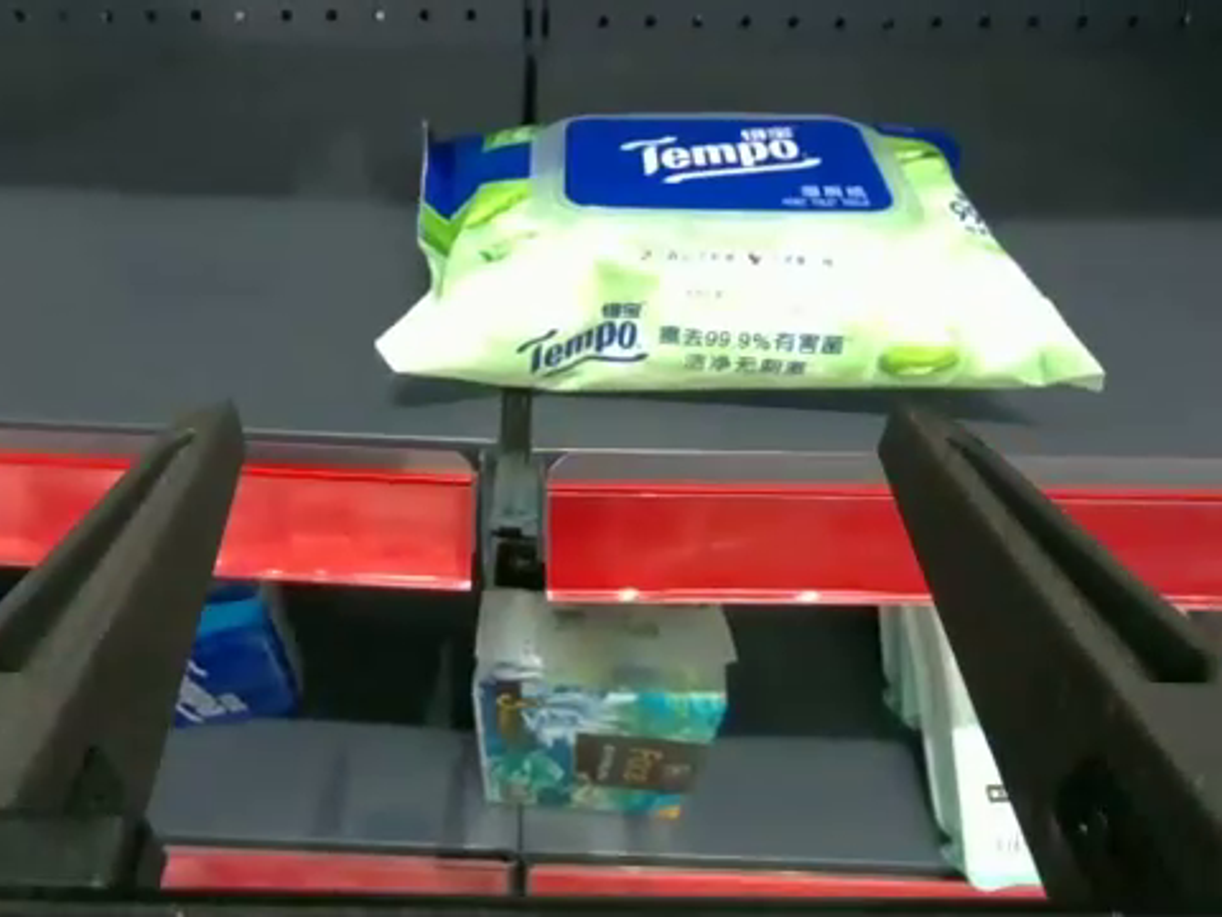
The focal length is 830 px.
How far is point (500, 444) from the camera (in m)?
0.255
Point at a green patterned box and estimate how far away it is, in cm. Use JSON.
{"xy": [604, 719], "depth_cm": 45.6}
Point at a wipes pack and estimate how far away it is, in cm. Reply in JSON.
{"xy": [739, 243], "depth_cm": 23.4}
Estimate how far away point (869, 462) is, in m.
0.249
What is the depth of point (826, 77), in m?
0.408
